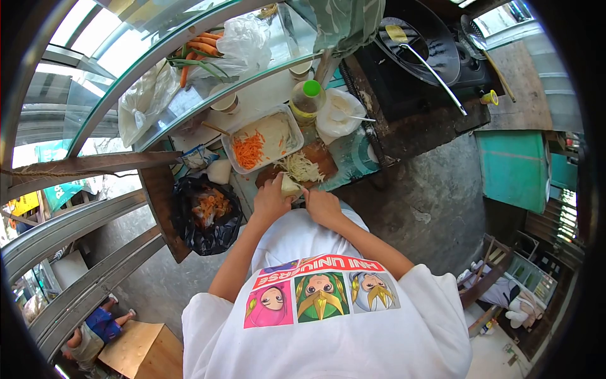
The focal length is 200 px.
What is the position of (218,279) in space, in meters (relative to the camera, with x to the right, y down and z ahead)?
(-0.159, 0.175, 0.355)

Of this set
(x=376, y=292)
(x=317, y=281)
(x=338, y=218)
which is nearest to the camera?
(x=376, y=292)

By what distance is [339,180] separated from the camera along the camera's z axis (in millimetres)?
573

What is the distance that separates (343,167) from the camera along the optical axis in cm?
57.0

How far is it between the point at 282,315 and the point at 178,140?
0.562 m

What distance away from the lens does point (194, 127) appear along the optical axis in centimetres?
46.6

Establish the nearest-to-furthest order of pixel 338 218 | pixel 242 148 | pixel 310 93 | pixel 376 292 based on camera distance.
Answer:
pixel 376 292
pixel 310 93
pixel 338 218
pixel 242 148

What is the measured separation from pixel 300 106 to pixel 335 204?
0.239 metres

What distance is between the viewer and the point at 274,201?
0.453m

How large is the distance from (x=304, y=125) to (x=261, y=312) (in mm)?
469

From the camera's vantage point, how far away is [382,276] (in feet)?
0.782

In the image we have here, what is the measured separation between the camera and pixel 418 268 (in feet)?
0.928

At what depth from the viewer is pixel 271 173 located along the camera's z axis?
57.3cm

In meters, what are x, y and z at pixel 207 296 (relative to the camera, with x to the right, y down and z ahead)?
(-0.161, 0.187, 0.296)

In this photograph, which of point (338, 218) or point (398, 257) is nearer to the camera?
point (398, 257)

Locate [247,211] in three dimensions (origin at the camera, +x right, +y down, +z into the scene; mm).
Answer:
(-145, 48, 579)

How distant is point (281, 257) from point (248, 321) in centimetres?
20.3

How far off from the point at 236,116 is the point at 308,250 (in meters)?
0.407

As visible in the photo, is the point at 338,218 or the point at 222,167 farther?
the point at 222,167

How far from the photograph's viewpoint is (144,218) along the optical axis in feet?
4.347

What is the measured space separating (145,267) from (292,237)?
194.4cm

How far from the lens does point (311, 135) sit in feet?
1.803

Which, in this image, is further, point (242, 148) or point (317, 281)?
point (242, 148)
